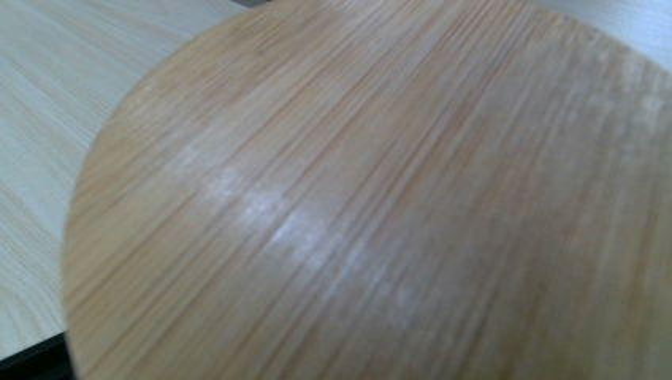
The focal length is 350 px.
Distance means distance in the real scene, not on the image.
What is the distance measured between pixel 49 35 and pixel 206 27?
0.100 meters

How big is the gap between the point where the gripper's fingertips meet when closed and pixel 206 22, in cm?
18.1

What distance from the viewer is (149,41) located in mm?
210

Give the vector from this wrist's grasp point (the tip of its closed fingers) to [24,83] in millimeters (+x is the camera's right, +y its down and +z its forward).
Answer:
(-182, -66, 79)

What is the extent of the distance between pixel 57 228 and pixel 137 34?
13.8cm

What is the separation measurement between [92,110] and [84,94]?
0.051ft

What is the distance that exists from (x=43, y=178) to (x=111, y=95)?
55 millimetres

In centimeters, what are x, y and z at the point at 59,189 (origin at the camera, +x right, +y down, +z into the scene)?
(-12.1, 0.0, 15.0)

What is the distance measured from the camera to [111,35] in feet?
0.704

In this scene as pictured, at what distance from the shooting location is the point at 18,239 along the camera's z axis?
136 mm

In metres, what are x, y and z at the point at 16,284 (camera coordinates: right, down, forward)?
(-0.117, 0.035, 0.126)

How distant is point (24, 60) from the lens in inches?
7.99

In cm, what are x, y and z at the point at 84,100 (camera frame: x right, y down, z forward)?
(-13.3, -4.7, 18.2)

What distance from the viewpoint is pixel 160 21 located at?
222 millimetres

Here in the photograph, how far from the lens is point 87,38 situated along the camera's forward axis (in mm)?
214

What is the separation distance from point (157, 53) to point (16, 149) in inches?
3.44

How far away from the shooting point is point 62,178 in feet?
0.502

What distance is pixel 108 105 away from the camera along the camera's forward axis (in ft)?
0.588

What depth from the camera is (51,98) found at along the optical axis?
0.601 ft

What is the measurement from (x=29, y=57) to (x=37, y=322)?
17.2 centimetres
